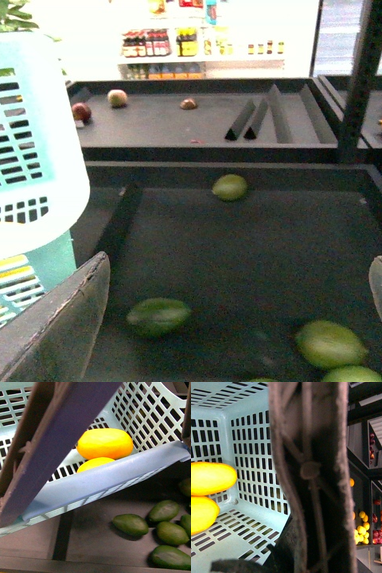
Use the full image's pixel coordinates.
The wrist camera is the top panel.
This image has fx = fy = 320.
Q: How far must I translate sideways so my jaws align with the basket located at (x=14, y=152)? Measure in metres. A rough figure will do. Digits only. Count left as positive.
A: 0.25
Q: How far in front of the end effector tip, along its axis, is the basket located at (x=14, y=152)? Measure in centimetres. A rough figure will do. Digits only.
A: 28
